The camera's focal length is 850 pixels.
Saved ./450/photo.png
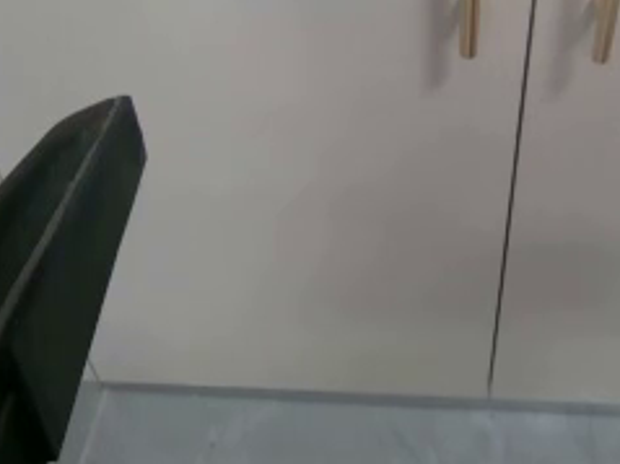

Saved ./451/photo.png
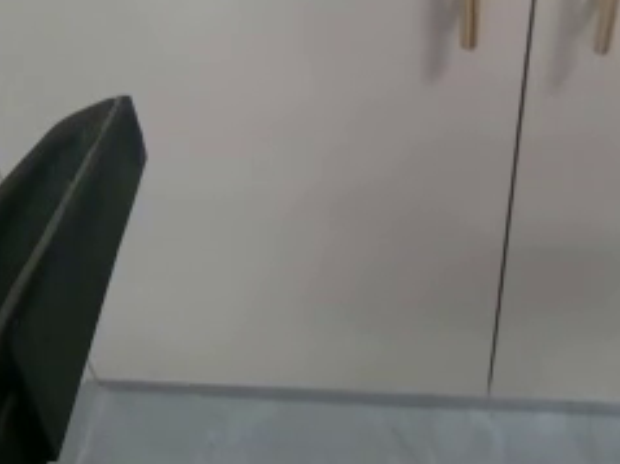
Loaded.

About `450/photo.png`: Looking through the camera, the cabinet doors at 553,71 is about 51 cm away.
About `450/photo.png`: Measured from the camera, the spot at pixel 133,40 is 53 cm away.
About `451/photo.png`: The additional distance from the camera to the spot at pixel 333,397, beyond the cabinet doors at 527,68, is 44 cm.
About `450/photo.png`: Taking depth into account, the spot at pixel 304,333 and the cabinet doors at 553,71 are 36 cm apart.
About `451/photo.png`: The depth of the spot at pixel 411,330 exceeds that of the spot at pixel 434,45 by 25 cm.
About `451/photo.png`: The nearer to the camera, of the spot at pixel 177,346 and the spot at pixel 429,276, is the spot at pixel 429,276.
